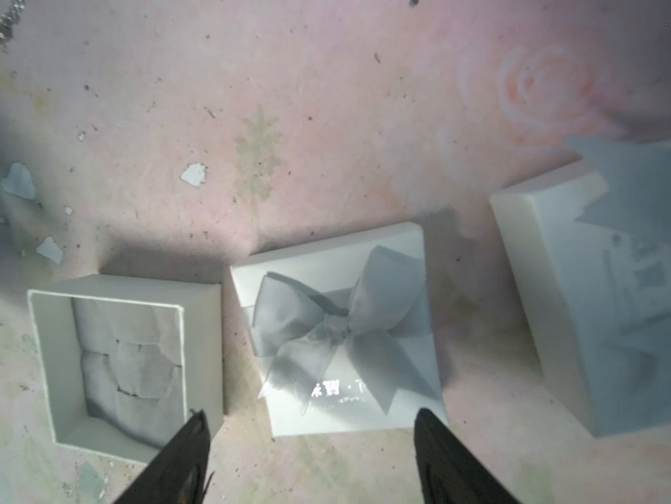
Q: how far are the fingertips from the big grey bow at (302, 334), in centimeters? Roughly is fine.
3 cm

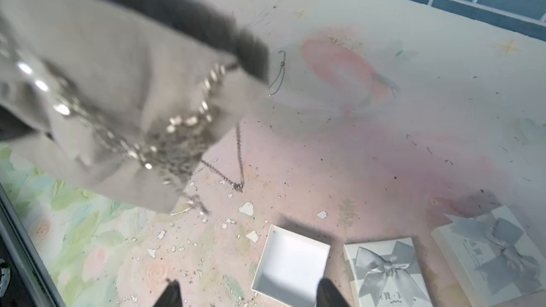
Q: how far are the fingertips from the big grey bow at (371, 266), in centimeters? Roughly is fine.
27 cm

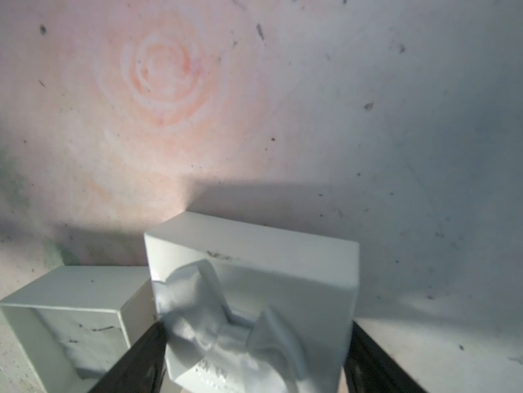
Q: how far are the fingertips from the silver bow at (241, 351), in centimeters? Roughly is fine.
2 cm

